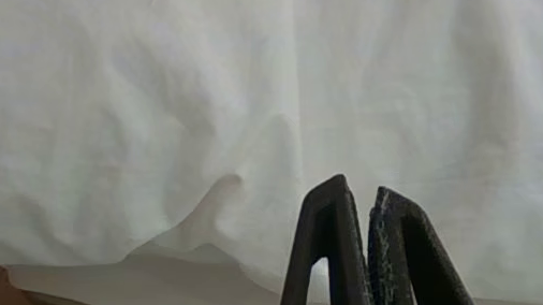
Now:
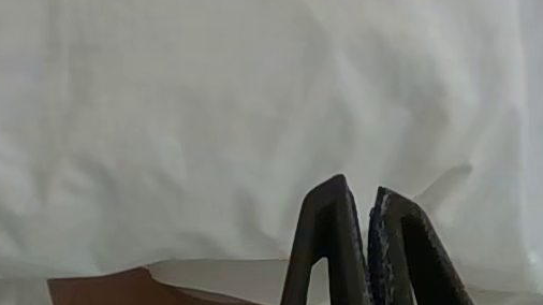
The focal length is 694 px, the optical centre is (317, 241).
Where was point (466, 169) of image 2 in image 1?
[235, 179]
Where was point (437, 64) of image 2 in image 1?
[198, 75]
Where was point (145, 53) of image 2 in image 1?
out of view
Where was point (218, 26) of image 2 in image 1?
out of view
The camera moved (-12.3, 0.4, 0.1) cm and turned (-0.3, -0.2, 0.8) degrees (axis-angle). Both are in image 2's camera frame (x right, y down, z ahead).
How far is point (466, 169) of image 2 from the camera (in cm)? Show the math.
In image 1: (235, 179)
Lens distortion: small
Corrected for the turn = (235, 179) rotated by (0.3, 0.2, -0.8) degrees = (237, 176)
Parallax in x = 237 - 466 = -229 px
Pixels from centre = 237 - 317 = -80 px
Depth = (focal length · move right - pixels from centre · move ahead) / parallax = (694 · (-12.3) - (-80) · 0.1) / (-229) = (-8536.2 - (-8)) / (-229) = -8528.2 / (-229) = 37.2 cm
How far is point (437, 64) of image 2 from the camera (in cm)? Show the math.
In image 1: (198, 75)
Lens distortion: small
Corrected for the turn = (198, 75) rotated by (0.3, 0.2, -0.8) degrees = (198, 73)
Parallax in x = 198 - 437 = -239 px
Pixels from centre = 198 - 317 = -119 px
Depth = (focal length · move right - pixels from centre · move ahead) / parallax = (694 · (-12.3) - (-119) · 0.1) / (-239) = (-8536.2 - (-11.9)) / (-239) = -8524.3 / (-239) = 35.7 cm
